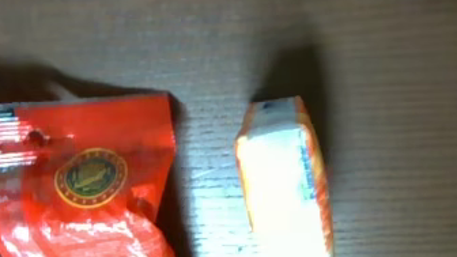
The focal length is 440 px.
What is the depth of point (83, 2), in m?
0.188
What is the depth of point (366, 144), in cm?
20.9
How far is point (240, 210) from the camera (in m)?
0.221
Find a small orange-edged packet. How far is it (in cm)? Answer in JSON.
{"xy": [282, 167], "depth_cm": 15.8}
